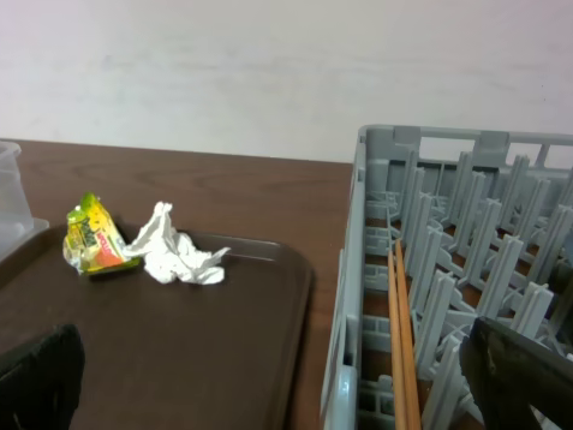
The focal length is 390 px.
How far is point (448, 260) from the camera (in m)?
0.365
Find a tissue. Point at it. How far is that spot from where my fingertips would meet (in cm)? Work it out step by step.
Where the fingertips would meet: at (265, 355), depth ≈ 9.5 cm
Tissue: at (162, 244), depth ≈ 36.3 cm
Ahead = object depth − fingertip depth = 36.3 − 9.5 = 26.8 cm
Right of the fingertips ≈ -9.7 cm
Down from the fingertips ≈ -0.5 cm
Straight-line distance = √(ahead² + right² + down²) = √(26.8² + (-9.7)² + (-0.5)²) = 28.5 cm
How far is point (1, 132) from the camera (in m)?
0.723
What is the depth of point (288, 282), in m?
0.363
